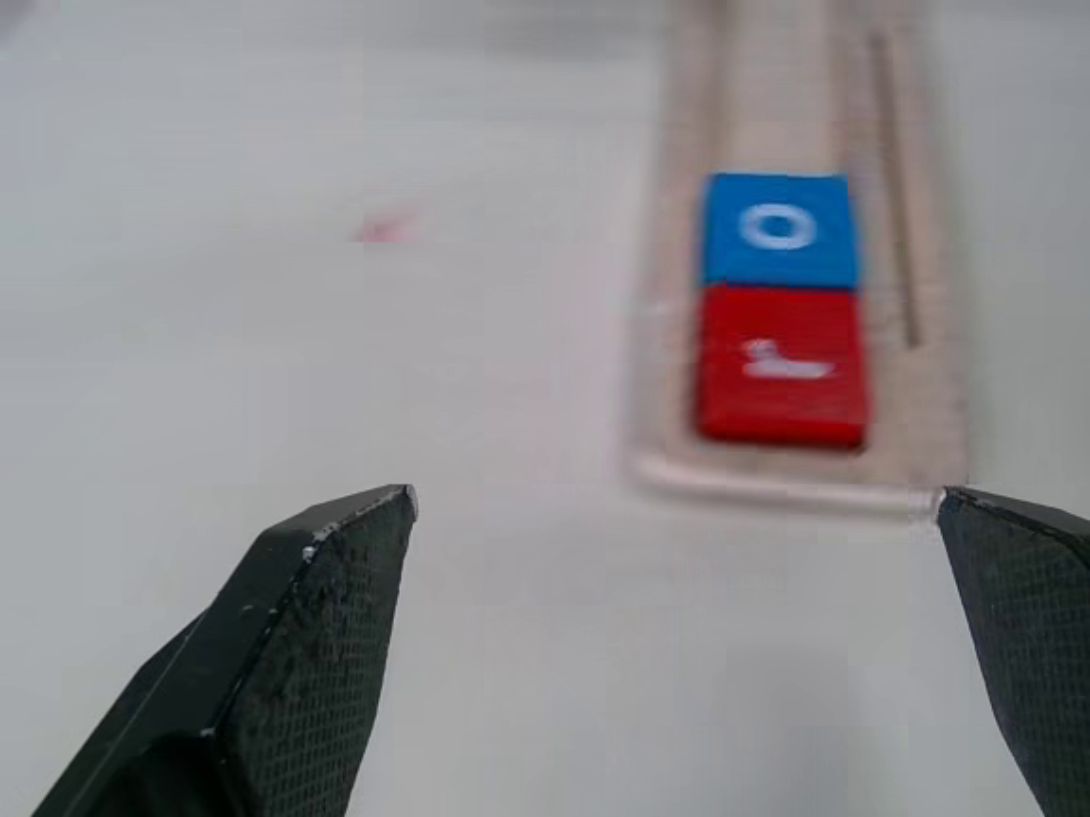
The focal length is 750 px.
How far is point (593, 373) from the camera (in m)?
0.149
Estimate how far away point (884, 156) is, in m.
0.176
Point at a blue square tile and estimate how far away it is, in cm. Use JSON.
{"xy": [780, 231], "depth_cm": 15.6}
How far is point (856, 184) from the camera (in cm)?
17.0
